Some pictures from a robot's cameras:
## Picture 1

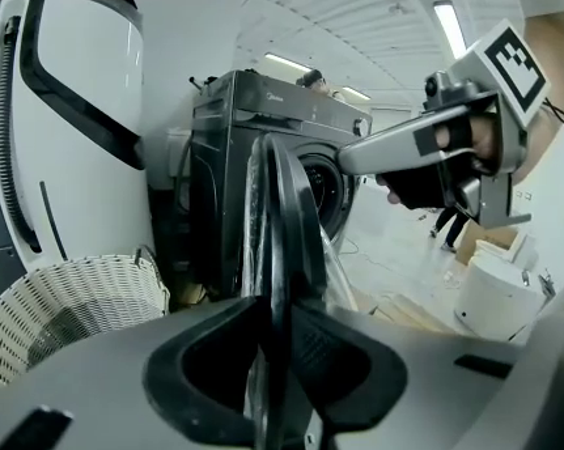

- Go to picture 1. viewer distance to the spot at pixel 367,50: 2.57 metres
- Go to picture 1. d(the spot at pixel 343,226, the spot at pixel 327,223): 0.10 metres
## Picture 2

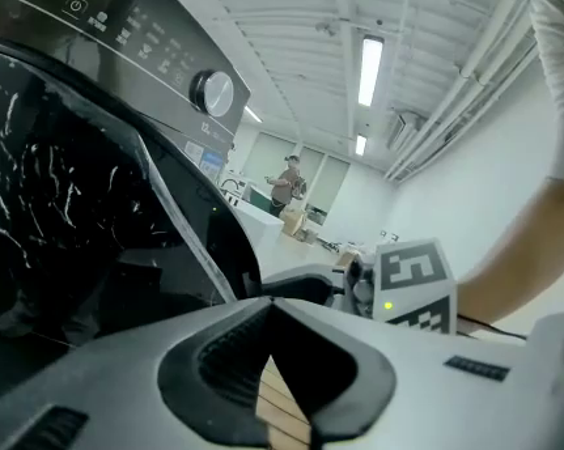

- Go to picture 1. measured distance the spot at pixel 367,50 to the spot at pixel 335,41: 0.61 metres
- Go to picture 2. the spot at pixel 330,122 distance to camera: 3.92 metres
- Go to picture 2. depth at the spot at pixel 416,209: 2.98 metres
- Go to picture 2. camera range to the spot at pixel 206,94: 0.21 metres
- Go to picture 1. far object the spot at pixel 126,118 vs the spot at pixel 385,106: The spot at pixel 385,106
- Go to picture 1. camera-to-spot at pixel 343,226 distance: 0.87 metres
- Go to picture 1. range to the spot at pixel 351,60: 3.06 metres
